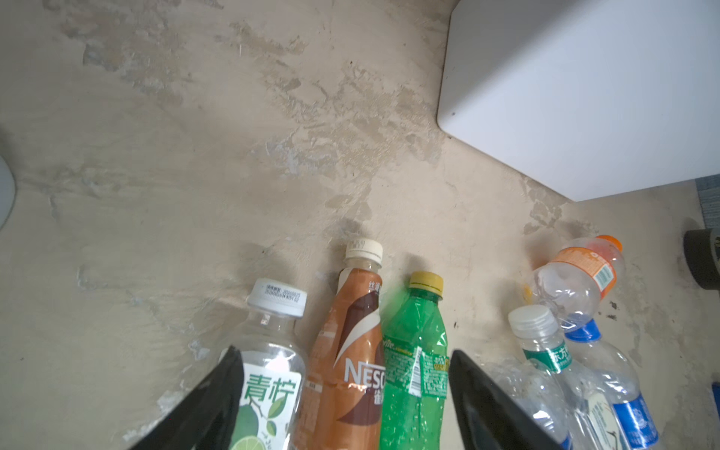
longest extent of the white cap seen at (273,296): 38 millimetres.
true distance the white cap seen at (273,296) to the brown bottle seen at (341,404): 76 millimetres.
